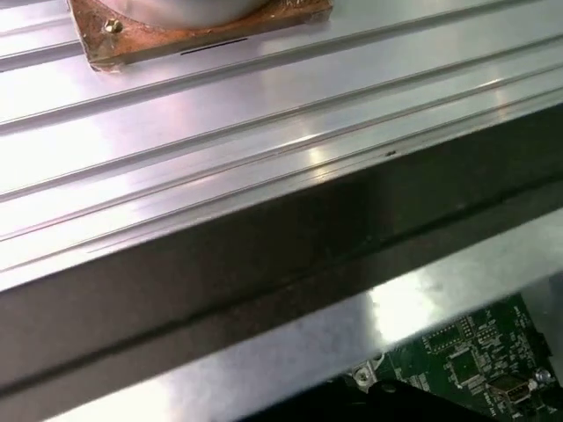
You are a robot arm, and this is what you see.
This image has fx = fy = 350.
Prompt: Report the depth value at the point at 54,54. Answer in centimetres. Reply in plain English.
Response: The point at 54,54 appears at a camera distance of 20.6 cm.

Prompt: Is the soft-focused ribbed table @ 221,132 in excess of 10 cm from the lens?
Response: Yes

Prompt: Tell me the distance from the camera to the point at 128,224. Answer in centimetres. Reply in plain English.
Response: In camera coordinates, the point at 128,224 has a depth of 19.1 cm.

